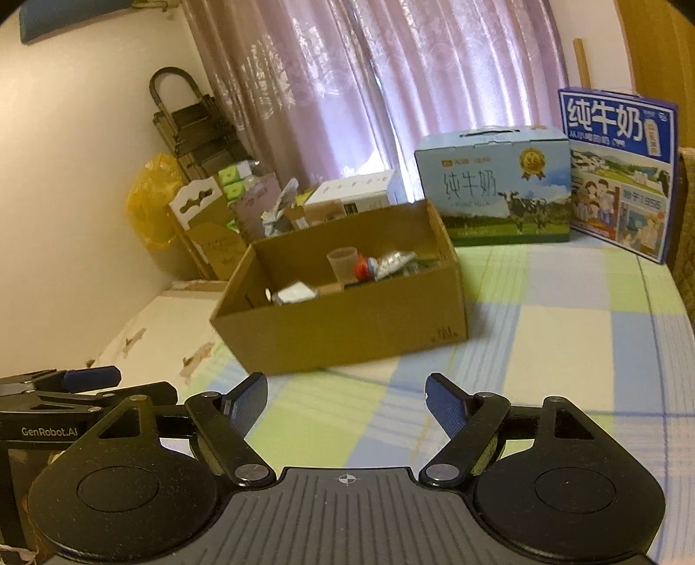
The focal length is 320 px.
The z-distance from the camera to the point at (370,454) is 0.33 m.
The estimated depth of the point at (306,165) from the camera is 1.70 m.
The 3D distance between the point at (370,454) and the point at (306,165) comes to 1.67 m.
